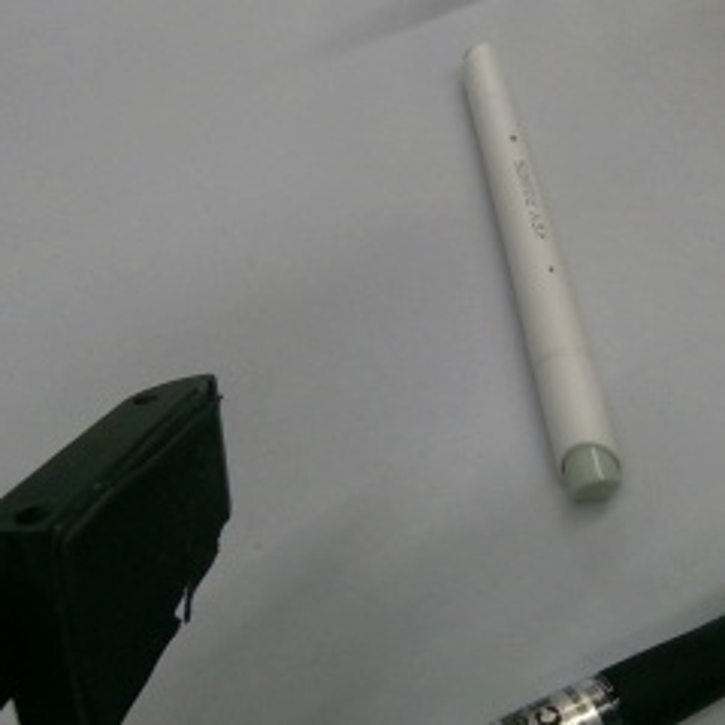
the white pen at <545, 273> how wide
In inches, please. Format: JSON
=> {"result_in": 0.5}
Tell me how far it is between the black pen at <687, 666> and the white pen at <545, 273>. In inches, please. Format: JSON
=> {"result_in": 3.3}
